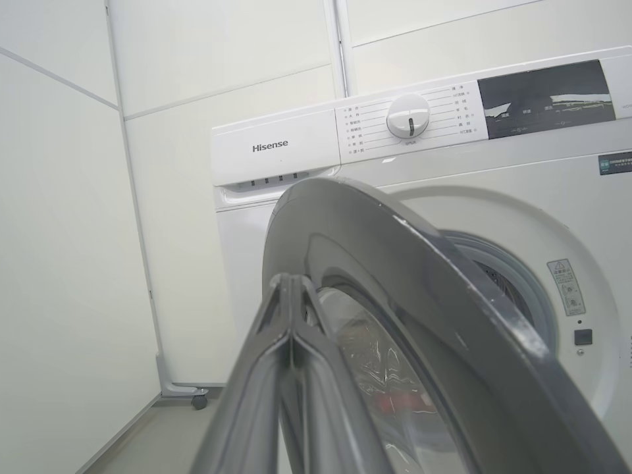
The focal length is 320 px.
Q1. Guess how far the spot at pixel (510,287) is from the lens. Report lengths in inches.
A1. 16.6

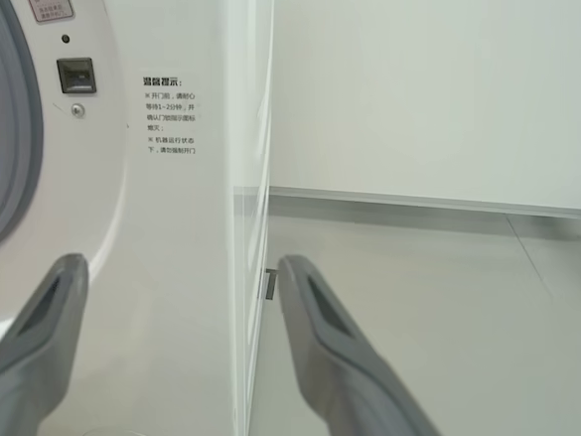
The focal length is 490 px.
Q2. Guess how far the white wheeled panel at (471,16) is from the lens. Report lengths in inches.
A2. 29.9

